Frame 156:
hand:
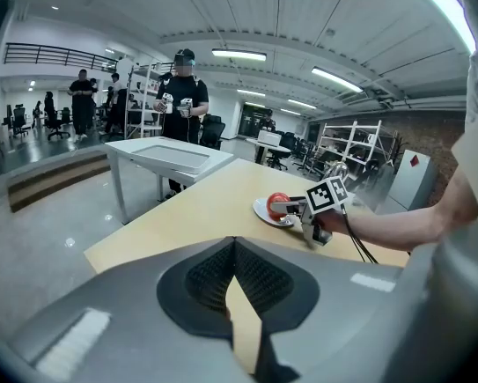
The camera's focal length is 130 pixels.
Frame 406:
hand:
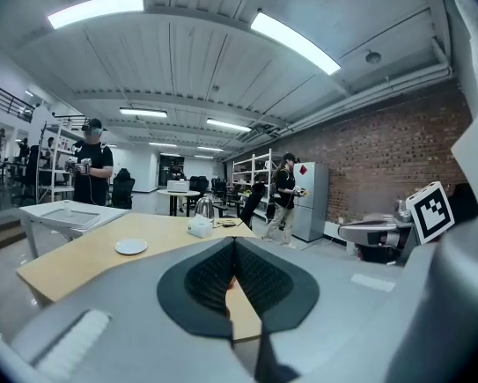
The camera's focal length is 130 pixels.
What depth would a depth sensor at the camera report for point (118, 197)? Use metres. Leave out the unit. 2.18
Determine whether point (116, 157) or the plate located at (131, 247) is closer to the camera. plate located at (131, 247)
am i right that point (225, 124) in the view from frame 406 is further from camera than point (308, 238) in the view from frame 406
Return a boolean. True
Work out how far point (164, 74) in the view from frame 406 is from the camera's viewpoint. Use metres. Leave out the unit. 1.57
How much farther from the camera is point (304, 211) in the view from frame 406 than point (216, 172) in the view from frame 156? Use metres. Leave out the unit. 1.78
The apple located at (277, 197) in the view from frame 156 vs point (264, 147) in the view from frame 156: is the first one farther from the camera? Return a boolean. False
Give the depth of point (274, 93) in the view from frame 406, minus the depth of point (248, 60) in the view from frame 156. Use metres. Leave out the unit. -0.36
